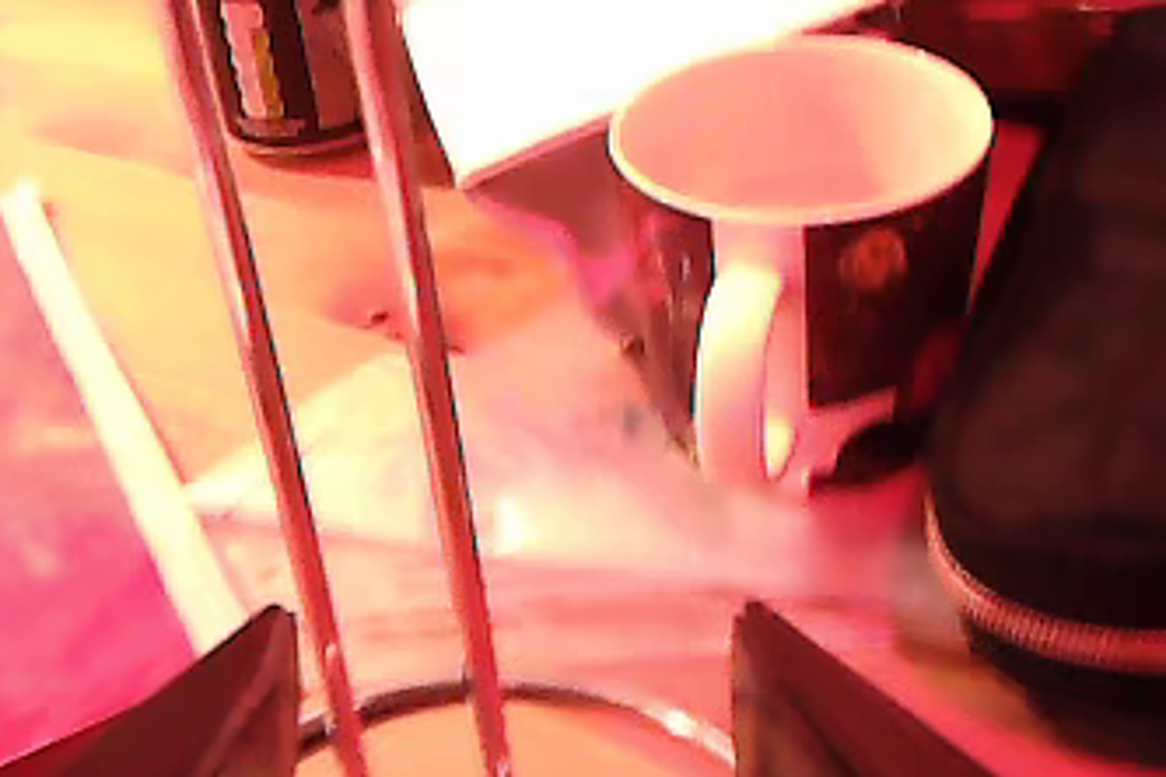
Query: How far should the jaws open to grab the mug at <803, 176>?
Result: 7.3 cm
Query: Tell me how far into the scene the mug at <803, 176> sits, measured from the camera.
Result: 37.0 cm
